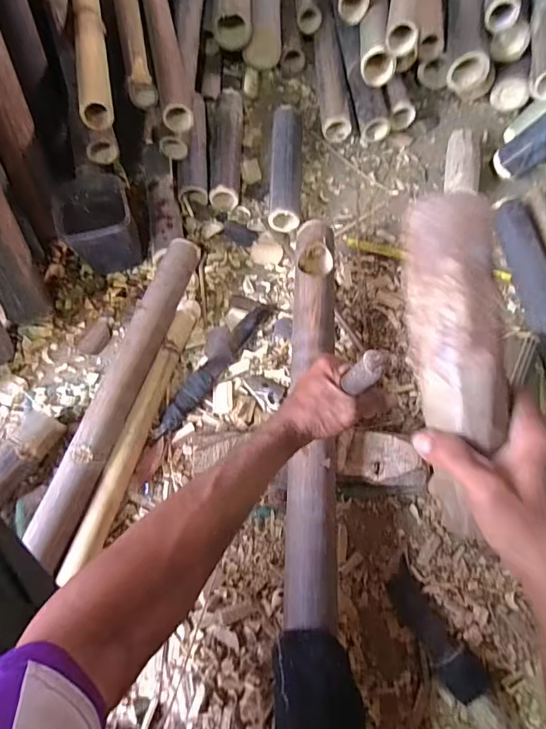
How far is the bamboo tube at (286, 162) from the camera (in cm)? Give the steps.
Edge pixels: (286, 105), (283, 233)
Real size ≈ 24.7 cm
Size in the image = sqrt((286 - 283)^2 + (233 - 105)^2) = 128 px
Focal length ≈ 430 px
Depth = focal length * real size / size in the image = 430 * 24.7 / 128 = 83.0 cm
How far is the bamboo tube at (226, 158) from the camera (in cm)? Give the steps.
Edge pixels: (229, 88), (223, 213)
Real size ≈ 24.7 cm
Size in the image = sqrt((229 - 223)^2 + (213 - 88)^2) = 125 px
Depth = focal length * real size / size in the image = 430 * 24.7 / 125 = 85.0 cm
